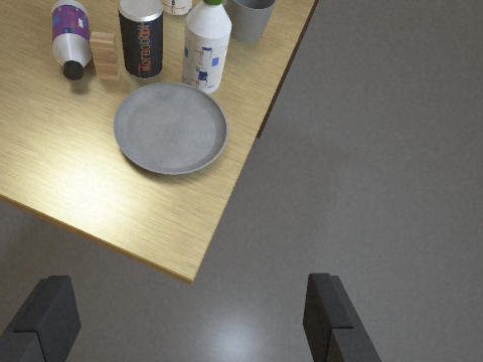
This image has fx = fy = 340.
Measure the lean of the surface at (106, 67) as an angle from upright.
Roughly 0°
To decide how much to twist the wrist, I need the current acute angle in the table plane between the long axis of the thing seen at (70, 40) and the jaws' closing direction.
Roughly 78°
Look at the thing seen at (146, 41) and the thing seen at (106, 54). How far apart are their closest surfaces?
Roughly 0.01 m
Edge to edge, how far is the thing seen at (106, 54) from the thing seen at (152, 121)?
Roughly 0.05 m
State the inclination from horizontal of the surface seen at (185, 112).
Roughly 0°
